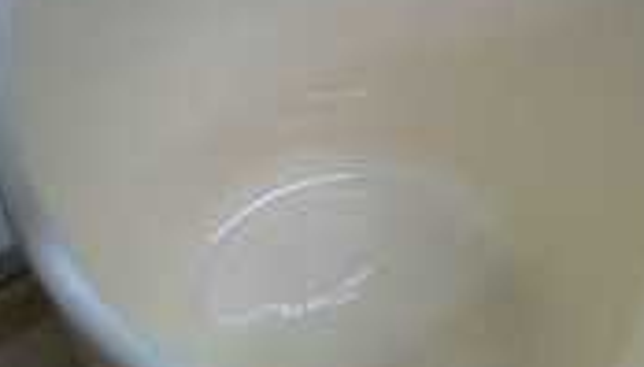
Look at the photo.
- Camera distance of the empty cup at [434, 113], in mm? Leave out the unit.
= 136
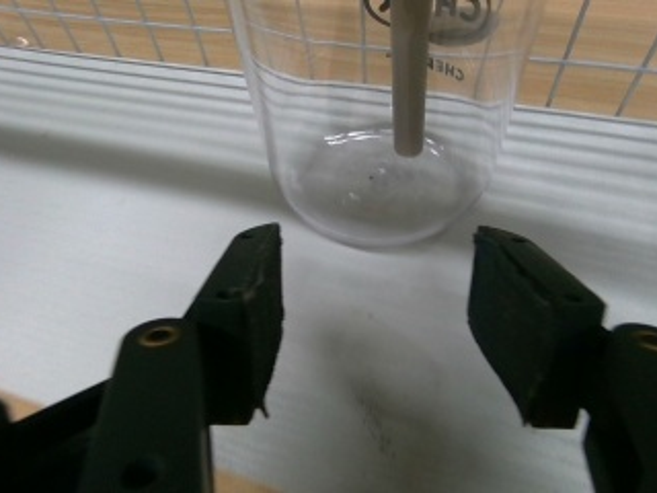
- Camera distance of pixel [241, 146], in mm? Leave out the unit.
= 174
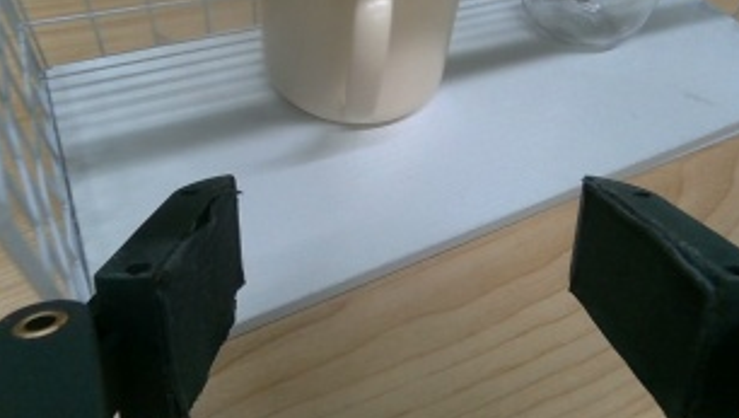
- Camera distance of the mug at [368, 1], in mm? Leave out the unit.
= 157
